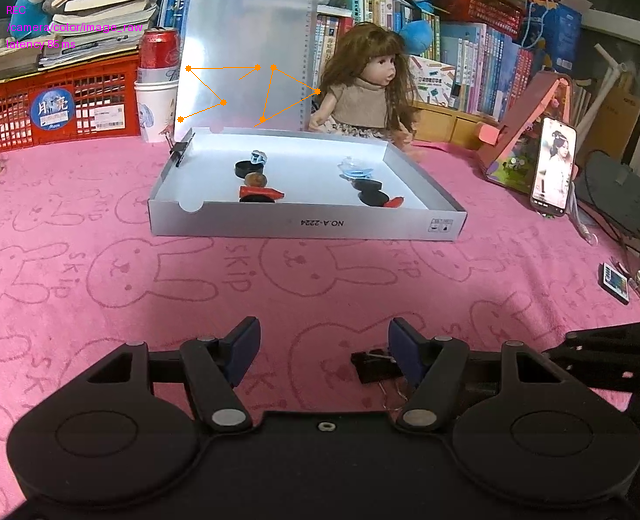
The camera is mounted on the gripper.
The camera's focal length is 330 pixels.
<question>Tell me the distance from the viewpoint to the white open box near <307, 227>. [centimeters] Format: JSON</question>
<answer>{"value_cm": 27.6}</answer>
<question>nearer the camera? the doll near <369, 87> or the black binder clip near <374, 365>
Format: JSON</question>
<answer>{"value": "black binder clip"}</answer>
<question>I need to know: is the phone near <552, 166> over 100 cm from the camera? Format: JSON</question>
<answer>{"value": false}</answer>
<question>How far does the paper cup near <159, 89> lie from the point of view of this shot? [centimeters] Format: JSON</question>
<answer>{"value_cm": 39.0}</answer>
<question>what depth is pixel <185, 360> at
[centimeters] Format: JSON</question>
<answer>{"value_cm": 8.4}</answer>
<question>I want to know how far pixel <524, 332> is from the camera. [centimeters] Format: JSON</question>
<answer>{"value_cm": 22.8}</answer>
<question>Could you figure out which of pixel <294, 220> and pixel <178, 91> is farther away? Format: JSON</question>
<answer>{"value": "pixel <178, 91>"}</answer>
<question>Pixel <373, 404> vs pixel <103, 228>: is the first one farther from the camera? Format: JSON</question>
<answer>{"value": false}</answer>
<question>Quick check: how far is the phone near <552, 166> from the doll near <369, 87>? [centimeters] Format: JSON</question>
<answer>{"value_cm": 34.2}</answer>
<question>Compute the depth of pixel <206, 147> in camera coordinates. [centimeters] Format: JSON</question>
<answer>{"value_cm": 41.9}</answer>
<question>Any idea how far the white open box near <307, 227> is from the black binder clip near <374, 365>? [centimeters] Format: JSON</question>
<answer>{"value_cm": 14.0}</answer>
